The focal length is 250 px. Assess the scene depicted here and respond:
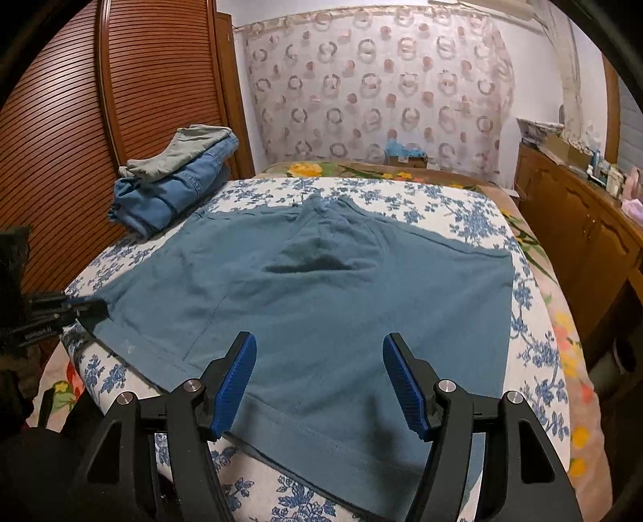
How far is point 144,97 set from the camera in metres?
0.658

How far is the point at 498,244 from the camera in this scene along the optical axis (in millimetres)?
273

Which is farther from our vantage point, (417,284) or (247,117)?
(247,117)

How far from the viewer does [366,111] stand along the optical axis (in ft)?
5.499

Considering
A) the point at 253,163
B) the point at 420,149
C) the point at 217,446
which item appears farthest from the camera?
the point at 253,163

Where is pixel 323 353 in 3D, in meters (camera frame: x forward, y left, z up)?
(0.181, -0.006, -0.055)

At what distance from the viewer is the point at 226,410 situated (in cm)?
7.7

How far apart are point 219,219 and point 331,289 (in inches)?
9.61

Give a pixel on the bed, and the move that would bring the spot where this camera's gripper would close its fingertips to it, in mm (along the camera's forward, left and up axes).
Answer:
(474, 217), offset (201, -243, 130)

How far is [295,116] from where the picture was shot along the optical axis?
6.156ft

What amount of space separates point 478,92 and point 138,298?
220.6 centimetres

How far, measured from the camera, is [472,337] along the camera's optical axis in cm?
17.5

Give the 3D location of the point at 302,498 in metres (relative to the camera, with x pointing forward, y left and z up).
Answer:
(0.105, 0.008, -0.125)

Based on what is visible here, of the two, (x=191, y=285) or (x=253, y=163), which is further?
(x=253, y=163)

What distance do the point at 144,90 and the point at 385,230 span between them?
1098 mm

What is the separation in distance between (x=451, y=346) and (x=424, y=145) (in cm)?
199.6

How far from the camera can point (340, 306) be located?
0.707 ft
